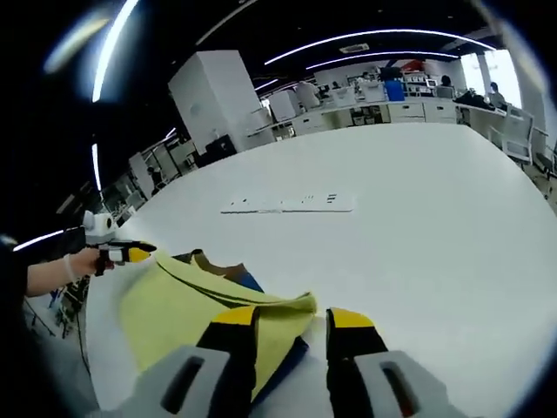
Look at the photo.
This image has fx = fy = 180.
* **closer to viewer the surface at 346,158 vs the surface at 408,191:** the surface at 408,191
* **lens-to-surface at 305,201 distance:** 31.3 cm
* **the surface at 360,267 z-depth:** 17.3 cm
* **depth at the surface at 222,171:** 79.2 cm
